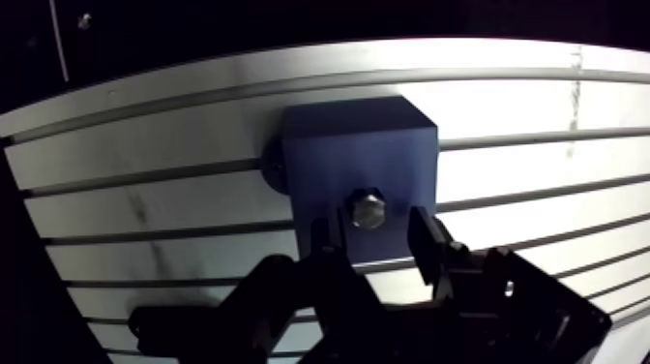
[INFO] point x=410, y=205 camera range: 18.3 cm
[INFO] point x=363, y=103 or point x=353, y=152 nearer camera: point x=353, y=152
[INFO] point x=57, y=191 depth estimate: 26.0 cm
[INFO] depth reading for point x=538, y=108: 23.2 cm
